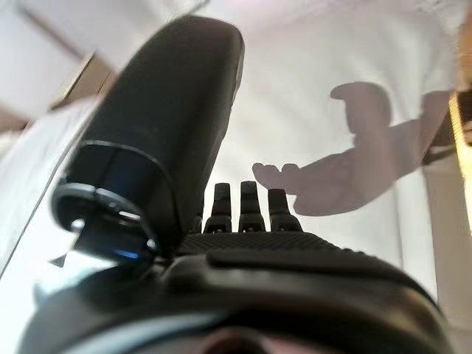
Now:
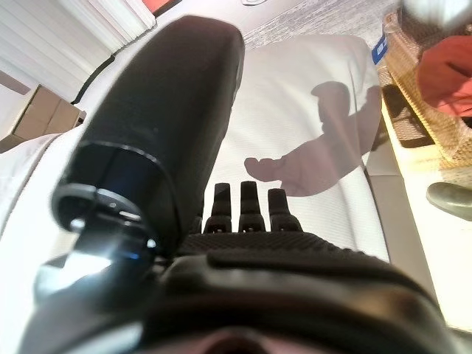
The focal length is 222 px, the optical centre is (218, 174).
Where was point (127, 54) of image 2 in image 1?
hidden
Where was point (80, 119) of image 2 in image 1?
hidden
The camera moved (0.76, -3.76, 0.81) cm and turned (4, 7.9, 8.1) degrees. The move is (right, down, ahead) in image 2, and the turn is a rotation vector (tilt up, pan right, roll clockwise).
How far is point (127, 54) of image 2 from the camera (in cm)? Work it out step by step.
Same point in image 1: hidden, so can't triangulate
Depth ≈ 253.7 cm
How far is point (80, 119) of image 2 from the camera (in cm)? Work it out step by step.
Same point in image 1: hidden, so can't triangulate
Depth ≈ 228.4 cm
